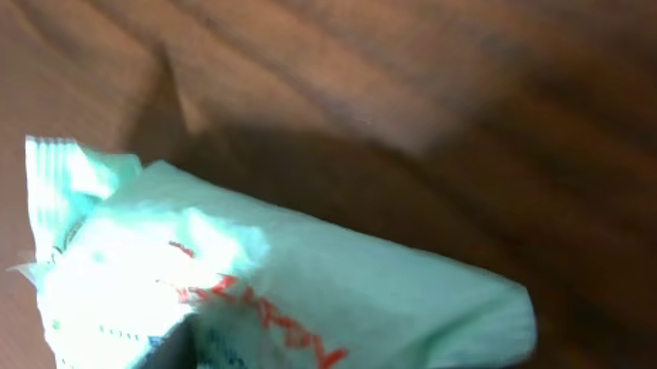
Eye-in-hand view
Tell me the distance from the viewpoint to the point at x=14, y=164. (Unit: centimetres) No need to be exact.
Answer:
Looks like 16 cm.
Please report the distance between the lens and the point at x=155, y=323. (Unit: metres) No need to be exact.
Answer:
0.10 m from the camera.
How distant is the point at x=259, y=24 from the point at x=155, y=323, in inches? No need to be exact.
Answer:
My estimate is 3 in.
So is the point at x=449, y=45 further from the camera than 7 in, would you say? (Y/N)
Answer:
N
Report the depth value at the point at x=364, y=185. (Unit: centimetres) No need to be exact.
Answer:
I'd estimate 10 cm.
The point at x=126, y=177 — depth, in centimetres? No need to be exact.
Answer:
The camera is 11 cm from the point at x=126, y=177.
